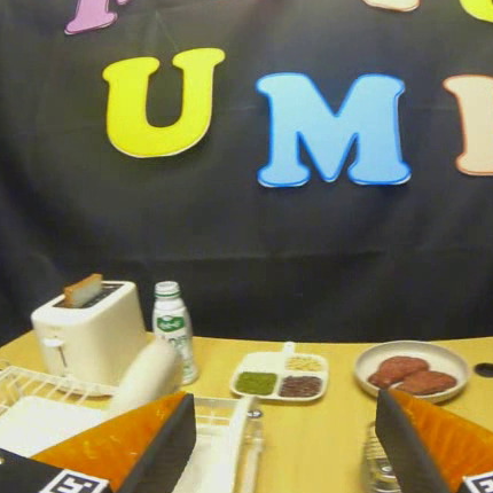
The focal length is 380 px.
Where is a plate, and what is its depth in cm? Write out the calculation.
Pixel: (261, 362)
Edges: (234, 372), (327, 372)
Apparent span = 327 - 234 = 93 px
Real span: about 14.9 cm
Distance = focal length * real span / apparent span = 380 * 14.9 / 93 = 60.9 cm
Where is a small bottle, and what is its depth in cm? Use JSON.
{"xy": [170, 311], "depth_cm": 53.0}
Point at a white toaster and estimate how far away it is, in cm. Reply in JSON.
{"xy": [93, 336], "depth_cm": 47.9}
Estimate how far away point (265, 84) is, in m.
0.822
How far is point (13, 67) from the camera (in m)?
0.780
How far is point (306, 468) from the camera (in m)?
0.350
